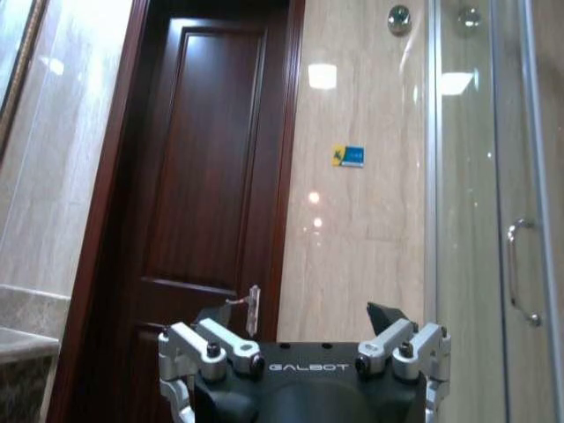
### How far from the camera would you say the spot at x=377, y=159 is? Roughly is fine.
About 4 feet.

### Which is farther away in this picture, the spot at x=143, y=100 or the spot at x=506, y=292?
The spot at x=143, y=100.

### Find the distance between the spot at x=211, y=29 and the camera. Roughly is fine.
About 5 feet.

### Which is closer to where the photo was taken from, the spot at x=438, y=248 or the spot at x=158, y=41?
The spot at x=438, y=248.

